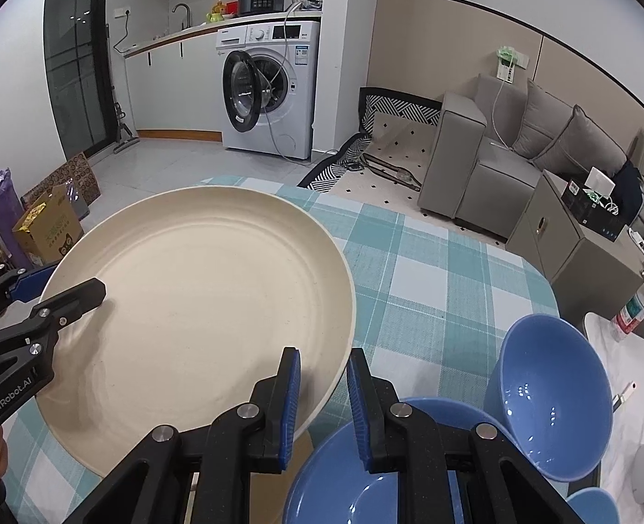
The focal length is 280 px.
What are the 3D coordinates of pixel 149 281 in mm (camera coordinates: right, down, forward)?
(-112, 11, 159)

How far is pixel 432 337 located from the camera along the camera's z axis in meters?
0.296

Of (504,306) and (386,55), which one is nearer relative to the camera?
(504,306)

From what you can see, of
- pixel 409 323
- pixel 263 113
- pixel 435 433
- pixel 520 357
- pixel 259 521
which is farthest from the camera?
pixel 263 113

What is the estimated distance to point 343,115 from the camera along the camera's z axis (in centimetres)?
145.9

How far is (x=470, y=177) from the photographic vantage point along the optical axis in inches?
41.35

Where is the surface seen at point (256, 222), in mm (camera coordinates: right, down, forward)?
(-45, -27, 188)

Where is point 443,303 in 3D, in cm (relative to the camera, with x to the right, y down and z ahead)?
(15.4, 5.0, 33.2)

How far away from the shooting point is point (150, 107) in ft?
5.888

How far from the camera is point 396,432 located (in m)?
0.066

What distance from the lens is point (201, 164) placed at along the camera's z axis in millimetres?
1572

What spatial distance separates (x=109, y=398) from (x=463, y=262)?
439 millimetres

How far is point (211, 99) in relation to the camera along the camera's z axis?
158.5 centimetres

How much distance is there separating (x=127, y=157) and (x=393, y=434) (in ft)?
8.134

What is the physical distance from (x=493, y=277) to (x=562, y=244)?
16.01 inches

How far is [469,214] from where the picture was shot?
1.170 metres

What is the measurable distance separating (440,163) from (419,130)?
0.788 meters

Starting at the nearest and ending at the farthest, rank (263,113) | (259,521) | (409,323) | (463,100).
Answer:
(259,521) < (409,323) < (463,100) < (263,113)

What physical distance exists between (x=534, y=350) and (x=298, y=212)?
0.275 m

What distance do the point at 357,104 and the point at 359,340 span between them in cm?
173.9

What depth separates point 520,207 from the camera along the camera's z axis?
0.994 m

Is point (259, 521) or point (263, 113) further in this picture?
point (263, 113)

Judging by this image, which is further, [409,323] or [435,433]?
[409,323]
